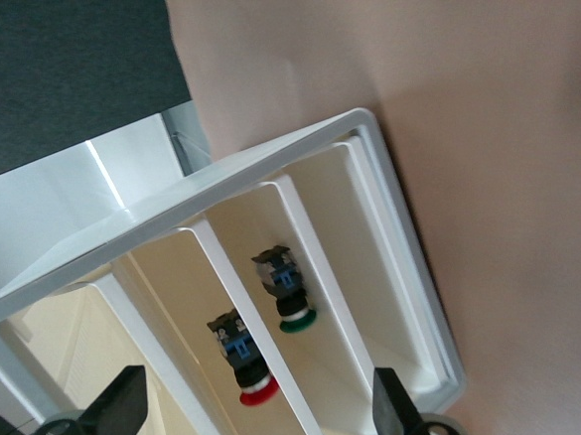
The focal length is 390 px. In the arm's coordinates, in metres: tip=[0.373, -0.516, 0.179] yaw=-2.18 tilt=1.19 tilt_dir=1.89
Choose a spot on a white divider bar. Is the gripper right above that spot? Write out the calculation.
White divider bar: pixel (205, 233)
Spot straight below the gripper: (524, 201)
Error right in the picture ≈ -0.112 m
Error up in the picture ≈ -0.028 m
Picture right, in the arm's axes = (cos(yaw), sin(yaw)) = (cos(-2.18), sin(-2.18)) = (-0.572, -0.820)
Picture up, in the arm's axes = (-sin(yaw), cos(yaw)) = (0.820, -0.572)
Move = error right × picture right + error up × picture up = -0.112 × (-0.572, -0.820) + (-0.028) × (0.820, -0.572) = (0.041, 0.108) m
New position = tip + move = (0.373, -0.516) + (0.041, 0.108) = (0.414, -0.408) m
Length of the move = √(0.041² + 0.108²) = 0.116 m
Lined up (within 0.02 m)? 0.116 ≥ 0.02, so no
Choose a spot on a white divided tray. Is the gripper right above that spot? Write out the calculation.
White divided tray: pixel (127, 292)
Spot straight below the gripper: (524, 201)
Error right in the picture ≈ -0.107 m
Error up in the picture ≈ -0.038 m
Picture right, in the arm's axes = (cos(yaw), sin(yaw)) = (cos(-2.18), sin(-2.18)) = (-0.572, -0.820)
Picture up, in the arm's axes = (-sin(yaw), cos(yaw)) = (0.820, -0.572)
Move = error right × picture right + error up × picture up = -0.107 × (-0.572, -0.820) + (-0.038) × (0.820, -0.572) = (0.030, 0.109) m
New position = tip + move = (0.373, -0.516) + (0.030, 0.109) = (0.403, -0.407) m
Length of the move = √(0.030² + 0.109²) = 0.113 m
Lined up (within 0.02 m)? 0.113 ≥ 0.02, so no
